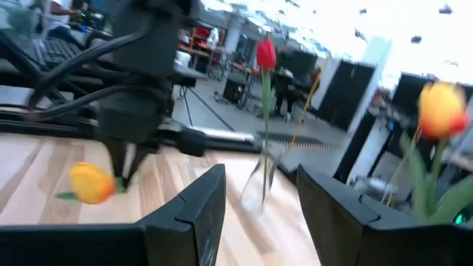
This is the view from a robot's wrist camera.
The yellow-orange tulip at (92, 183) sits 0.207 m from the gripper's fingertips.
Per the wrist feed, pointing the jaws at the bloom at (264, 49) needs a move up.
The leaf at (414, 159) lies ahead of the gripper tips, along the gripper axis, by 0.093 m.
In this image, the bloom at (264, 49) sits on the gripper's right.
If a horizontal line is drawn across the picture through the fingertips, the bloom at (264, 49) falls above it.
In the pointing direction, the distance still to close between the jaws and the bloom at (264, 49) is 0.321 m.
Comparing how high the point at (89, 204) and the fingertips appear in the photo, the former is lower.
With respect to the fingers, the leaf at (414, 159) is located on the right.
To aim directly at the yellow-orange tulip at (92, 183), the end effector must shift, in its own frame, down.
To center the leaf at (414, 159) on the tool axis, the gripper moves 0.144 m to the right and 0.039 m down.
